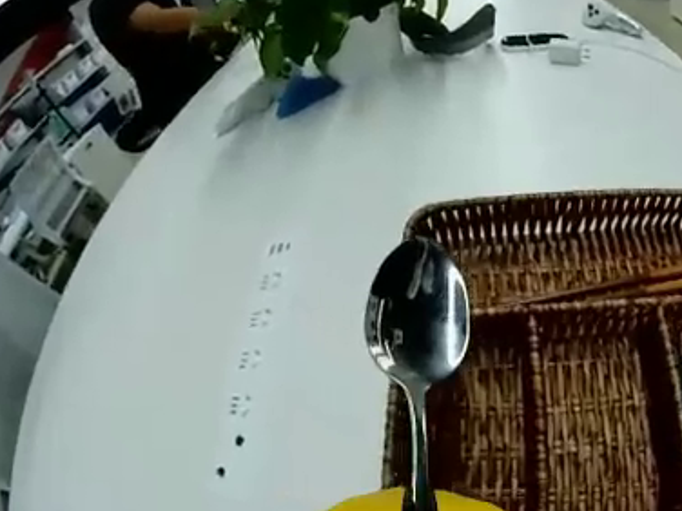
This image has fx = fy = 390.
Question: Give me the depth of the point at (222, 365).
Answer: 0.338 meters.

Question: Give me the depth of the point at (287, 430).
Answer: 0.271 meters.

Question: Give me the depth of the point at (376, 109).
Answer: 0.524 meters.

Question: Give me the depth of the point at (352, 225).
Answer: 0.382 meters.

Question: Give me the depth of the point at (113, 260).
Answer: 0.597 meters.

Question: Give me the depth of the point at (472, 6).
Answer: 0.753 meters.

